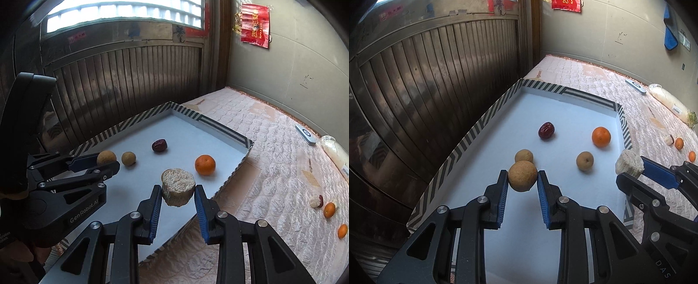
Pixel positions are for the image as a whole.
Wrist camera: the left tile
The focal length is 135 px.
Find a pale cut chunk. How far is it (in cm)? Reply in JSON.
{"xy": [178, 189], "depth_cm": 10.8}
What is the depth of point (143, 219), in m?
0.075
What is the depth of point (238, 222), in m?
0.067
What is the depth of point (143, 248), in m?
0.129
